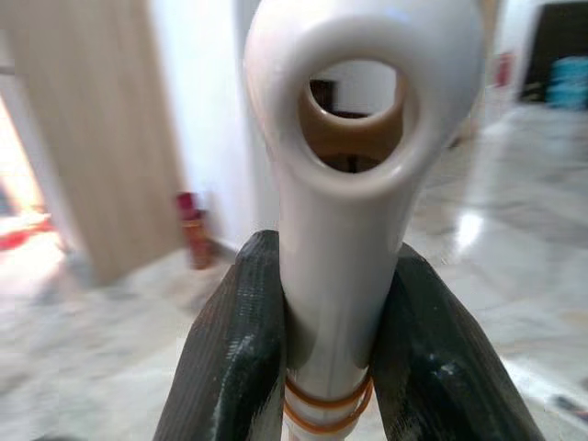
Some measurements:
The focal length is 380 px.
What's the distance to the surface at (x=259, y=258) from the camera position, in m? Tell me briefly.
In this image, the depth of the surface at (x=259, y=258) is roughly 0.076m.
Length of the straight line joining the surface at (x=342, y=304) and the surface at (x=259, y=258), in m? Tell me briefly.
Taking depth into account, the surface at (x=342, y=304) and the surface at (x=259, y=258) are 0.021m apart.
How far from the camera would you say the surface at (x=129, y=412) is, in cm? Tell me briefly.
In this image, the depth of the surface at (x=129, y=412) is roughly 89.5cm.
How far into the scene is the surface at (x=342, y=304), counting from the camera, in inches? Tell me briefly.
The camera sees the surface at (x=342, y=304) at a depth of 2.5in.
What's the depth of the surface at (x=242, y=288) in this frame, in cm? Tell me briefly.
In camera coordinates, the surface at (x=242, y=288) has a depth of 7.1cm.
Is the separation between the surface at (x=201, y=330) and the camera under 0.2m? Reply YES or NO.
YES
